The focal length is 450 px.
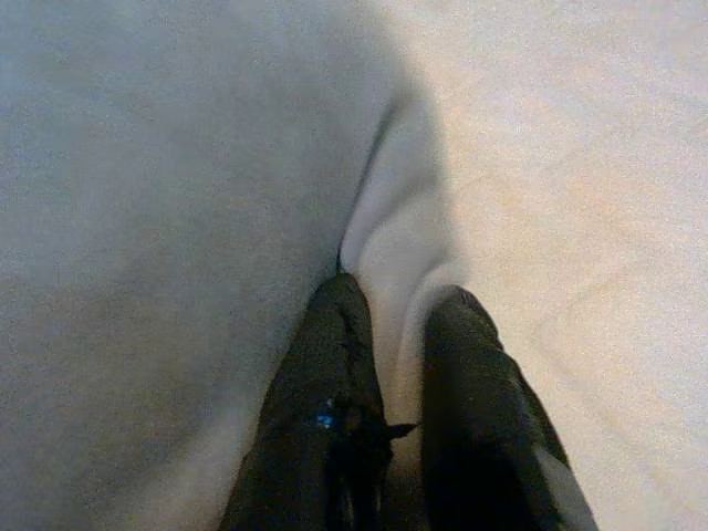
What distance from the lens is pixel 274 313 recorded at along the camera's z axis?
8.4cm

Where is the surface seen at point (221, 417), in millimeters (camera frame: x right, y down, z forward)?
(-21, 25, 74)

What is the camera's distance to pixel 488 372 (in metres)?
0.067

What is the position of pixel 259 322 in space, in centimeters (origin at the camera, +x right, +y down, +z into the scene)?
(-1.7, 1.1, 8.1)

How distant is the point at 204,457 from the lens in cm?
7.2

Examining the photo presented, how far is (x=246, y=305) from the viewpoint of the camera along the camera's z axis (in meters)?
0.080

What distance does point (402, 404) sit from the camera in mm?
75

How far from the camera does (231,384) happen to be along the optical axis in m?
0.076

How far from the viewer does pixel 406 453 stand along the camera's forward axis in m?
0.072

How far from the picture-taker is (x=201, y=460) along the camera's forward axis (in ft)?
0.234

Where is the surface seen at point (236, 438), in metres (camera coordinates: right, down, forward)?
(-0.019, 0.029, 0.074)

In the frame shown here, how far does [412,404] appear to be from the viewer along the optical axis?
7.6 cm
